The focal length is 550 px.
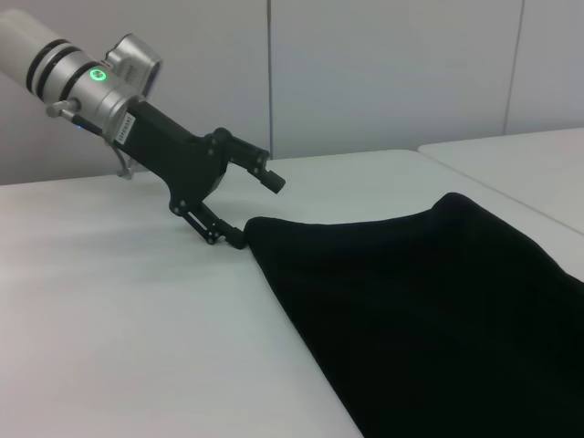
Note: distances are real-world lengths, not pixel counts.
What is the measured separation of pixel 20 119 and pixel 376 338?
1.731 feet

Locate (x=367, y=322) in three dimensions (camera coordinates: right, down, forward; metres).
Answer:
(0.049, 0.072, 0.390)

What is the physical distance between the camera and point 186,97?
2.353 feet

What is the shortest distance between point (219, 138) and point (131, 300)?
0.144 metres

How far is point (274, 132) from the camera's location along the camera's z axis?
77.3cm

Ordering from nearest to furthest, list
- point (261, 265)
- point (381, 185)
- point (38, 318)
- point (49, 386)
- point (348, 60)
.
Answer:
point (49, 386) → point (38, 318) → point (261, 265) → point (381, 185) → point (348, 60)

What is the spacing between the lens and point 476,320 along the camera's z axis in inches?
15.50

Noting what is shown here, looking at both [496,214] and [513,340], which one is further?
[496,214]

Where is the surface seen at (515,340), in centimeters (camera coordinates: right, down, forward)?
(14.5, 8.0, 37.3)

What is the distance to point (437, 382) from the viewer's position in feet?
1.092

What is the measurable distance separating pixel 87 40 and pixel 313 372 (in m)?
0.510

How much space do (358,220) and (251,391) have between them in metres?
0.270

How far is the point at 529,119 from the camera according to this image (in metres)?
0.912

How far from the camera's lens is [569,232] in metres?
0.534

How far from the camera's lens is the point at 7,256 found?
1.589 ft

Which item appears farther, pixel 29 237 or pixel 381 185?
pixel 381 185

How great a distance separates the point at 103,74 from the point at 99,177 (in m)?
0.257

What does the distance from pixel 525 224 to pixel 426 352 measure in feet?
0.821

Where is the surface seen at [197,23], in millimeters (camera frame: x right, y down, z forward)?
(-123, -243, 684)

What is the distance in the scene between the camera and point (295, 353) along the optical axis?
36.0 centimetres

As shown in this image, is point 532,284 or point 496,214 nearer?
point 532,284

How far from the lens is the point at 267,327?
38.8cm

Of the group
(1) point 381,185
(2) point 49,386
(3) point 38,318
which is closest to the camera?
(2) point 49,386
